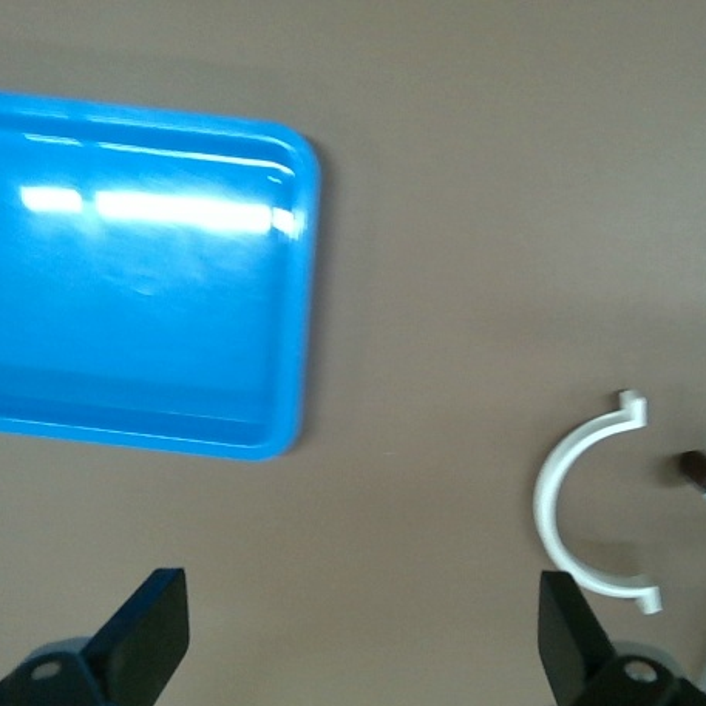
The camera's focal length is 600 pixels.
With respect to the gripper tips, the lateral displacement of the white curved clip located at (631, 417) is 19.9 centimeters right.
The white curved clip located at (631, 417) lies ahead of the gripper tips, along the gripper axis, by 32.7 centimeters.
In the eye-in-hand camera, the up/down gap between the gripper's aim and the blue tray located at (108, 258) is 13.0 centimeters up.
The side of the gripper that the blue tray located at (108, 258) is on is the left.
The blue tray located at (108, 258) has a depth from the camera of 48.6 centimeters.
